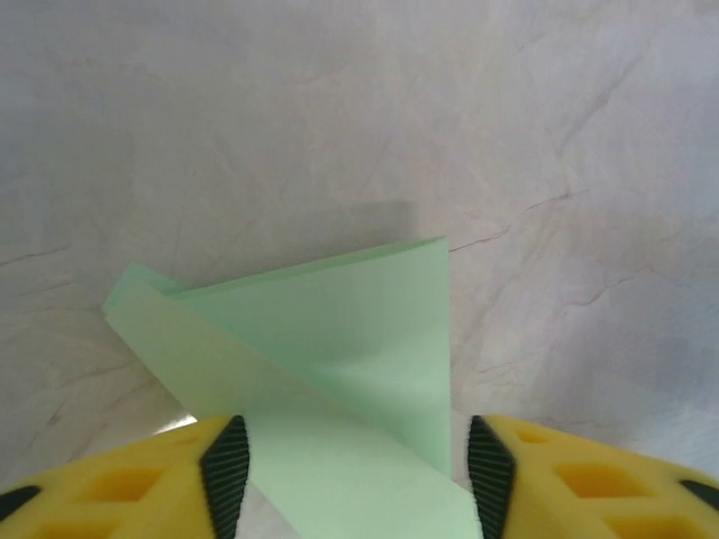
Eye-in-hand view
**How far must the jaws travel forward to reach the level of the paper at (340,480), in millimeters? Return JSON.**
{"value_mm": 15}

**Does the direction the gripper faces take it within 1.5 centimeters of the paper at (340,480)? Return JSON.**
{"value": false}

